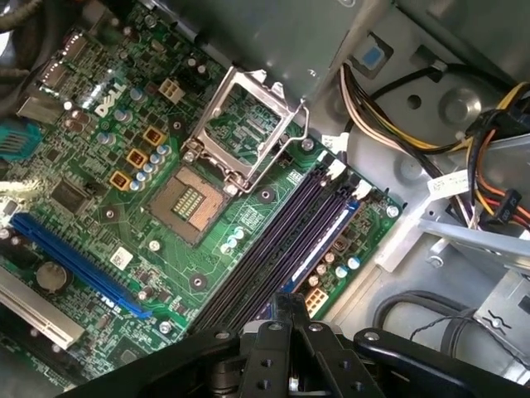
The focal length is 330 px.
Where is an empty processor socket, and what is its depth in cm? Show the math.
Location: (186, 199)
Opposite edges: (164, 185), (213, 223)
Size in the image = √((213 - 164)² + (223 - 185)²) = 62 px
Physical size ≈ 4.1 cm
Depth = focal length · physical size / size in the image = 330 · 4.1 / 62 = 21.8 cm
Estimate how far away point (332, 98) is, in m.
0.227
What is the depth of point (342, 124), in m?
0.228
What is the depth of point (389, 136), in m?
0.217
